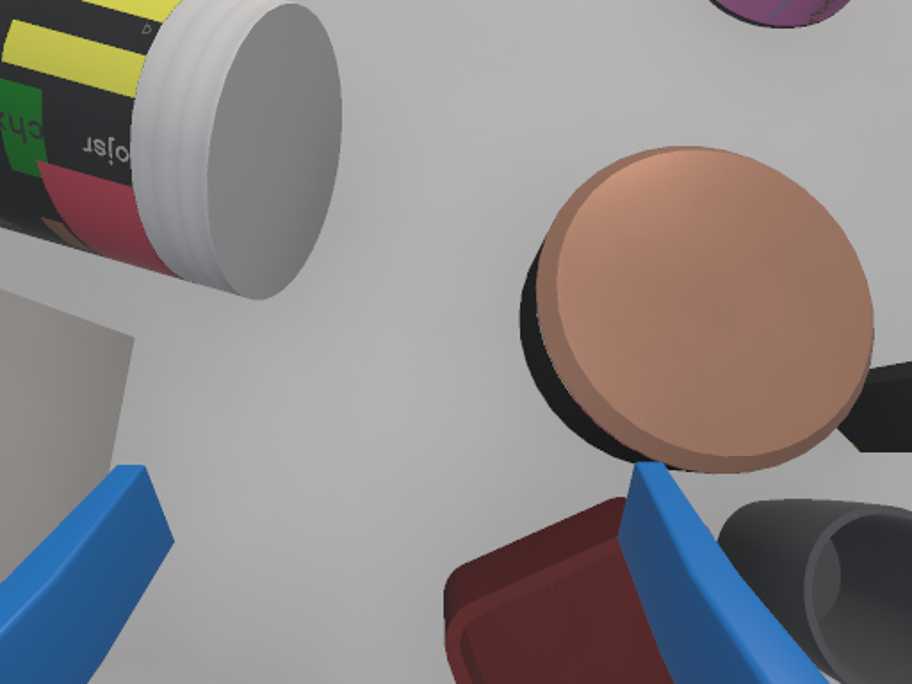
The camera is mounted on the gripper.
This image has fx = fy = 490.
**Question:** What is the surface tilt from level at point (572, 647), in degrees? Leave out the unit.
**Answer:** 0

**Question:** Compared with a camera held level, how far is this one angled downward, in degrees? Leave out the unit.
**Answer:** 78

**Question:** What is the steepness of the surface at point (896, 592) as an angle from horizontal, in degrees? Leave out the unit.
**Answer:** 86

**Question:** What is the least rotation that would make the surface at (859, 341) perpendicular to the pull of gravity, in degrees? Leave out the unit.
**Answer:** 1

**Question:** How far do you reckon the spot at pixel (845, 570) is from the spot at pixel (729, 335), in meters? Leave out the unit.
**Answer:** 0.078

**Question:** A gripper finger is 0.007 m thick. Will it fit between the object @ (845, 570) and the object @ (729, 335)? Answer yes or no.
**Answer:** Yes

